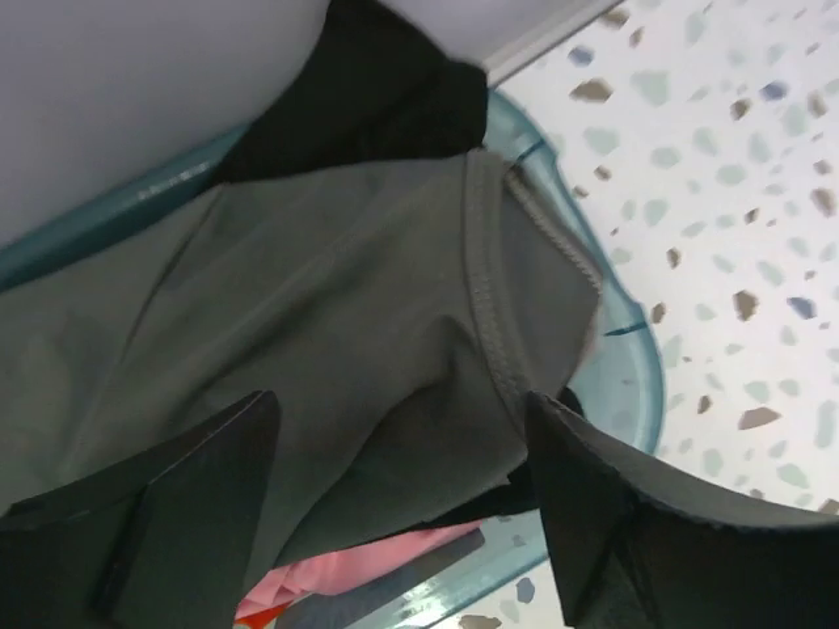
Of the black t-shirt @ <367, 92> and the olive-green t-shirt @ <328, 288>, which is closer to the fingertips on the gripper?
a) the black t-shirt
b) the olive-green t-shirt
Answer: b
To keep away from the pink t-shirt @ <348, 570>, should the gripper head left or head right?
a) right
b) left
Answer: a
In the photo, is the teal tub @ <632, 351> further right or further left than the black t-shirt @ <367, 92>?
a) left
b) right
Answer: b
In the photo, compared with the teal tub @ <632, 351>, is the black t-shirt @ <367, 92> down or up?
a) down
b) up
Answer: b
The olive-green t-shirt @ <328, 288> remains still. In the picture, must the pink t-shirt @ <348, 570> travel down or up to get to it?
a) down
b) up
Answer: b
